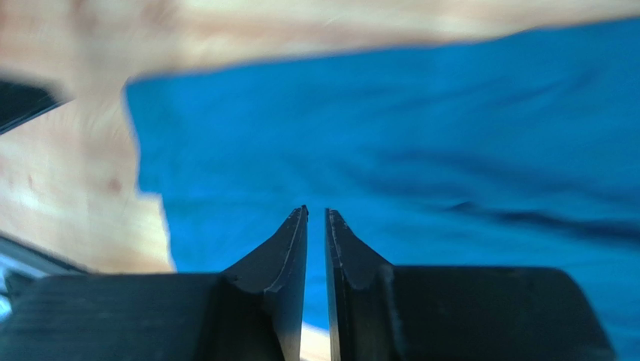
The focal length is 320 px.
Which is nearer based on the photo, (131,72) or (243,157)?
(243,157)

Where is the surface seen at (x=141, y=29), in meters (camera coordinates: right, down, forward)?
(-0.135, -0.115, 0.248)

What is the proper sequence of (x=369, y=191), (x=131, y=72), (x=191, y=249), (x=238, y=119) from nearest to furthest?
1. (x=369, y=191)
2. (x=238, y=119)
3. (x=131, y=72)
4. (x=191, y=249)

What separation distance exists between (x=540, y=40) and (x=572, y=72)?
22 mm

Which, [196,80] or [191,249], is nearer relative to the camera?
[196,80]

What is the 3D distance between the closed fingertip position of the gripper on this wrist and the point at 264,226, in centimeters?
11.0

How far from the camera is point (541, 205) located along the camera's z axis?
17.3cm

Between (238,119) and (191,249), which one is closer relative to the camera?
(238,119)

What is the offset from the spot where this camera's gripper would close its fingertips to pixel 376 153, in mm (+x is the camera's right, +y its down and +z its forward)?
(39, -33, 53)

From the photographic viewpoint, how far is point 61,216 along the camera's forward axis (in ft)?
1.162

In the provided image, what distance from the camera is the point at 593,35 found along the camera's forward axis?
15.0 cm

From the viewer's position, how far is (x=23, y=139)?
339 millimetres

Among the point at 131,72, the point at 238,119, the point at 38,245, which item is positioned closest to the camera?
the point at 238,119

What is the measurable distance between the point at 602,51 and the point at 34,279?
589mm

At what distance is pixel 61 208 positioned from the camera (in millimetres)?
351

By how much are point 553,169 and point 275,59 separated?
0.582 ft

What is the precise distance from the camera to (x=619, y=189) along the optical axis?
0.162 metres

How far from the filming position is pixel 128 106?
270 mm

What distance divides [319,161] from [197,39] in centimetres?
12.6

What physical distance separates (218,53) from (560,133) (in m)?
0.217

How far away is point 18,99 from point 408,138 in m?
0.223

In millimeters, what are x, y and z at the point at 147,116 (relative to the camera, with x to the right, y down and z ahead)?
(-139, -51, 265)

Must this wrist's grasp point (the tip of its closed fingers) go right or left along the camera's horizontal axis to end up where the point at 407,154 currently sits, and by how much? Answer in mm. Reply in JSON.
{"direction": "right", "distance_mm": 56}

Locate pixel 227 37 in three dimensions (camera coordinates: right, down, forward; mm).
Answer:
(-61, -98, 224)

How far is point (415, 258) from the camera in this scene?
0.686 feet

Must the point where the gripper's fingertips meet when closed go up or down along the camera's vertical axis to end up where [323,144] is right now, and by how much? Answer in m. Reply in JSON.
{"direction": "up", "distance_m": 0.040}

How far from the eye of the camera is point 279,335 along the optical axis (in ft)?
0.208
